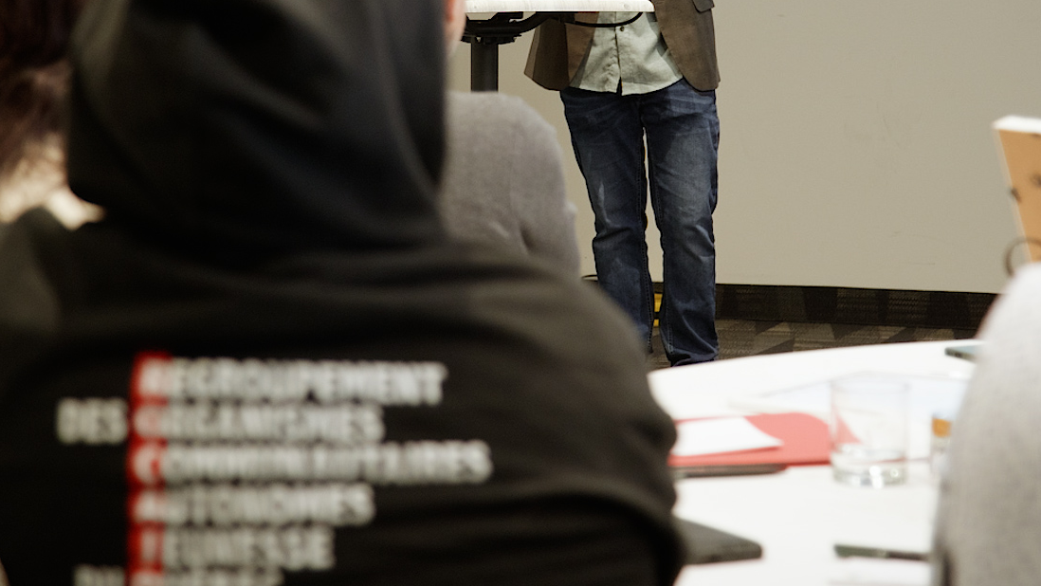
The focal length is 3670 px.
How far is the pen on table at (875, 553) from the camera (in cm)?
495.8
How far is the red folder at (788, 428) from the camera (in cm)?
612.6
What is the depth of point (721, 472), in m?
5.815
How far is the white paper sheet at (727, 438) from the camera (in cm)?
623.9
